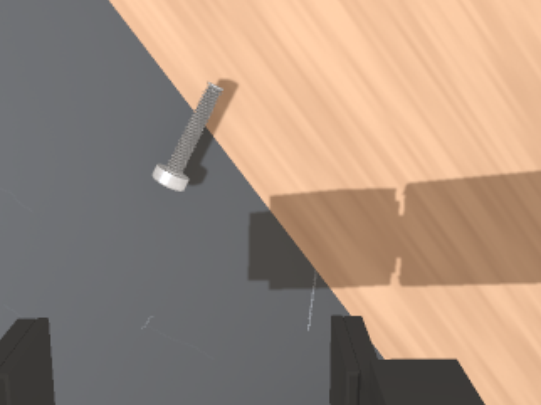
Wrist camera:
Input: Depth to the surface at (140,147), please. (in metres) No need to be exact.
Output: roughly 0.19 metres
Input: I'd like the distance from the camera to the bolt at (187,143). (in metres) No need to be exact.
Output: roughly 0.18 metres
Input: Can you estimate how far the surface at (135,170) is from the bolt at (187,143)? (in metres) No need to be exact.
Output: roughly 0.02 metres
